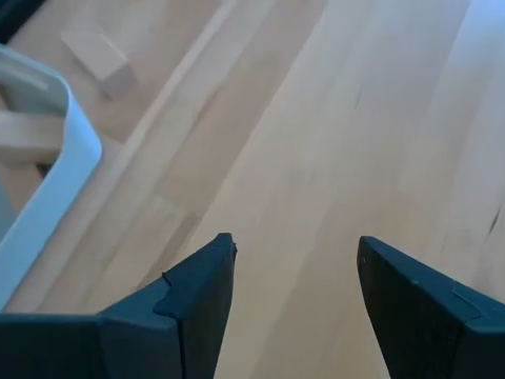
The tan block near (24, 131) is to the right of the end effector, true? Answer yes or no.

no

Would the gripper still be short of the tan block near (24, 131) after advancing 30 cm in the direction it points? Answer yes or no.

no

